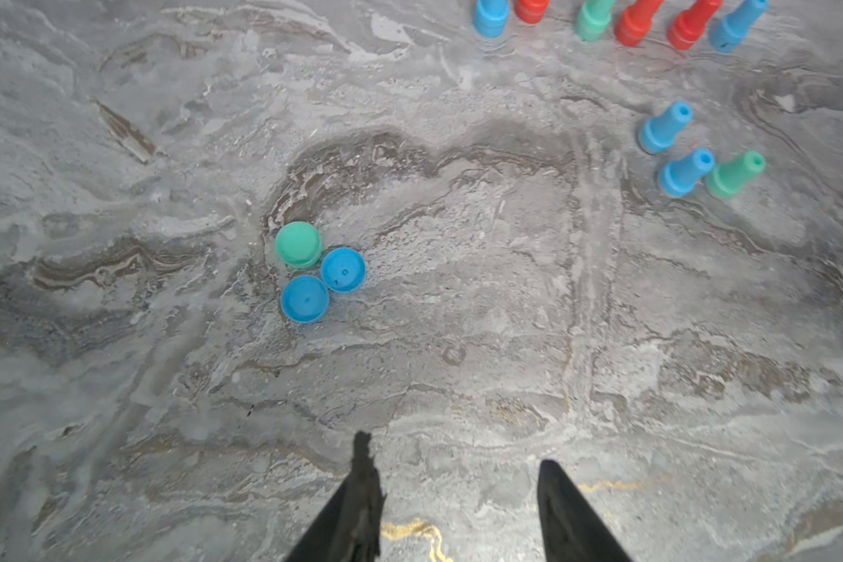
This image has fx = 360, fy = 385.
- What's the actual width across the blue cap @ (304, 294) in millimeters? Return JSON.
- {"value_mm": 27}
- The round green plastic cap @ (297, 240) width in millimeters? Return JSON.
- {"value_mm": 26}
